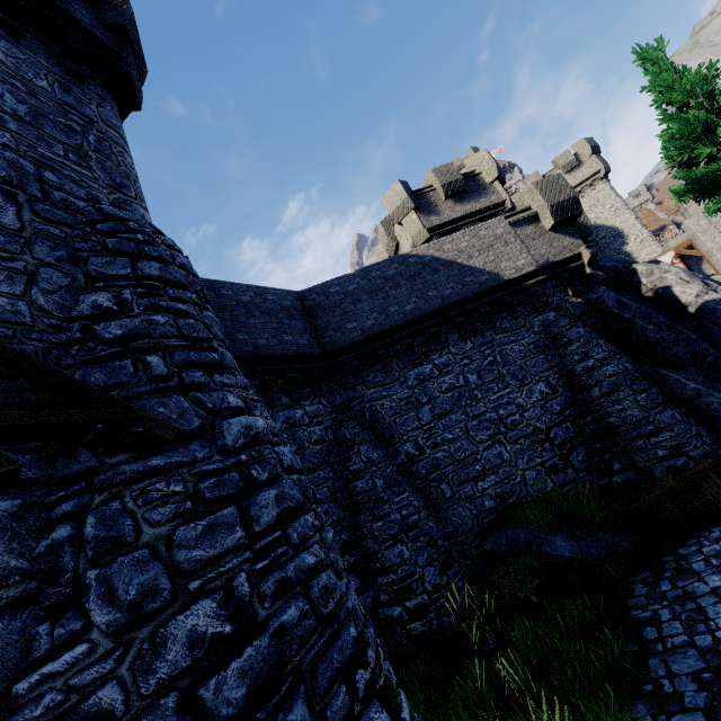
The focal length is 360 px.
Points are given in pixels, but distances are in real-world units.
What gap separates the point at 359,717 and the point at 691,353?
13024 millimetres

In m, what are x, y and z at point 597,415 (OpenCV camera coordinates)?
(7.52, 1.73, 11.43)

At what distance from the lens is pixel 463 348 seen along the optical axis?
12.5m

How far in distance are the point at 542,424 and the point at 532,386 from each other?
49.0 inches

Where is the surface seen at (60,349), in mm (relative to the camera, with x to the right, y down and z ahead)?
(-3624, -129, 4352)

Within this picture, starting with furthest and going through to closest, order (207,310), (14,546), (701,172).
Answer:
(701,172) > (207,310) > (14,546)

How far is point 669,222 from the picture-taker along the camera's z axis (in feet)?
206

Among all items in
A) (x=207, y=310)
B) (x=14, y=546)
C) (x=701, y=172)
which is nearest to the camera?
(x=14, y=546)

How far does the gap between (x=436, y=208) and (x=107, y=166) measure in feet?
51.6

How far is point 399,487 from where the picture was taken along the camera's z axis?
10.0 meters

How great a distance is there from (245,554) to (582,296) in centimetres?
1389

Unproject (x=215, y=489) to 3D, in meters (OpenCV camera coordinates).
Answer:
(-1.62, 1.44, 4.03)

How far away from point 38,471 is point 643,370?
14119 mm

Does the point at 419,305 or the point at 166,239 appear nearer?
the point at 166,239

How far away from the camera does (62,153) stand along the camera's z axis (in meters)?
5.98

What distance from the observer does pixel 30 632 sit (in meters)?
3.00

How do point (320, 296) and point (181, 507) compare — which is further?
point (320, 296)

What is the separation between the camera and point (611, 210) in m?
32.4

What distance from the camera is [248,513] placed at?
418cm

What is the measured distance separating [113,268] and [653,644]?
974cm

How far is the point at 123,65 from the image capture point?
8172 mm

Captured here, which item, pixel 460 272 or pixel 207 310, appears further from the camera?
pixel 460 272

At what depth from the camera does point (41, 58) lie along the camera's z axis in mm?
6746
